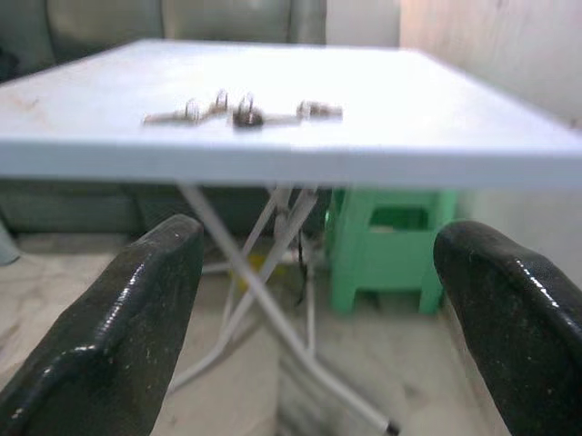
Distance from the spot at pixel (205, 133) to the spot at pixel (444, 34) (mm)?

1103mm

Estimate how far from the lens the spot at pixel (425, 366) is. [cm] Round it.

95cm

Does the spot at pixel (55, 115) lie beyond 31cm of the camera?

yes

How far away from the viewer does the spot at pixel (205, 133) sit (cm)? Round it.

37cm

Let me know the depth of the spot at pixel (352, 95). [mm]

509mm

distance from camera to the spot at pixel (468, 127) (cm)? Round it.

39cm

